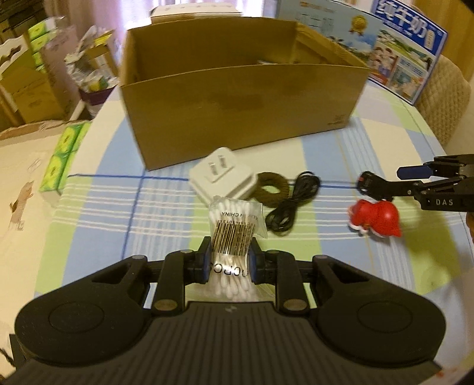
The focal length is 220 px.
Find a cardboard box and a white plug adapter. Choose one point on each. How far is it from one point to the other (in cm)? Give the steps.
Cardboard box: at (196, 91), depth: about 19.9 cm
White plug adapter: at (219, 174), depth: about 23.6 cm
Gap in the image plane: about 8.2 cm
Depth gap = 23.6 - 19.9 = 3.7 cm
Total distance = sqrt(gap in the image plane^2 + depth gap^2) = sqrt(8.2^2 + 3.7^2) = 9.0 cm
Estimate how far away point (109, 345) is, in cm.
3.9
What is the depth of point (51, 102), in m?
0.68
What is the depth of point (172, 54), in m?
0.34
